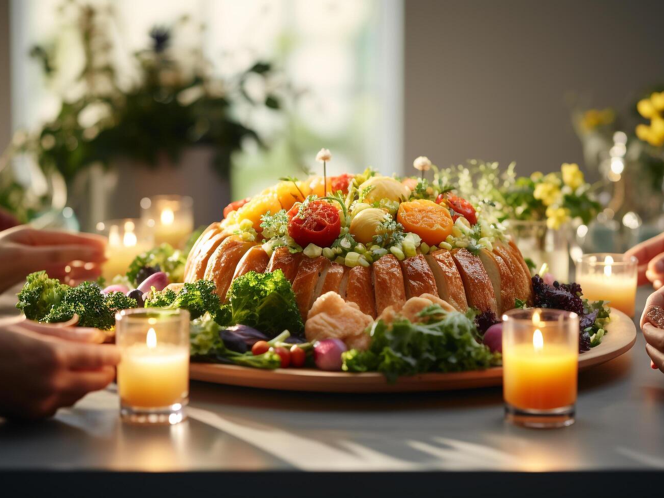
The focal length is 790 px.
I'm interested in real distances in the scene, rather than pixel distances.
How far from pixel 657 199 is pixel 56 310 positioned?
4036 mm

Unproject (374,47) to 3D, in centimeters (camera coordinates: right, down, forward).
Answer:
(47, -222, 865)

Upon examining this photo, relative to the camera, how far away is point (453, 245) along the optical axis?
236 cm

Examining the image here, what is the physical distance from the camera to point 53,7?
21.5ft

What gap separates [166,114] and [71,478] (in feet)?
14.7

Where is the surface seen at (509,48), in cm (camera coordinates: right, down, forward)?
(186, -210, 818)

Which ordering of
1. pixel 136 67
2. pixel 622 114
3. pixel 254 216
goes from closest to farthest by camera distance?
1. pixel 254 216
2. pixel 136 67
3. pixel 622 114

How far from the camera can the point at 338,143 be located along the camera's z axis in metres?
8.71

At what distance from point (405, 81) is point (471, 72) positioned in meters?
0.69

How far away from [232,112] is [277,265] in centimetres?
612

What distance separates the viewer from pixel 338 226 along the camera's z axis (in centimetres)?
225

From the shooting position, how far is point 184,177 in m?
5.64

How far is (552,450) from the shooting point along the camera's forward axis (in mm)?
1514

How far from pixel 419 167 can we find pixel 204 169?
3357 mm

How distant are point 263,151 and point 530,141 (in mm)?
3484

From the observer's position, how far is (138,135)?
5602 mm

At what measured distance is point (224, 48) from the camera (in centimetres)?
843

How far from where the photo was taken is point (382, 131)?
8658 mm

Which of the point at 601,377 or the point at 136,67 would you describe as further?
the point at 136,67

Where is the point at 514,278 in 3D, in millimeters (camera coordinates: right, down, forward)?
(565, 92, 2429)

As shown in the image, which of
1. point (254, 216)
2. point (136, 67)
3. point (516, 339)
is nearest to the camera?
point (516, 339)

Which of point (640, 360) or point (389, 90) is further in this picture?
point (389, 90)

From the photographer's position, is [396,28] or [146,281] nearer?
[146,281]
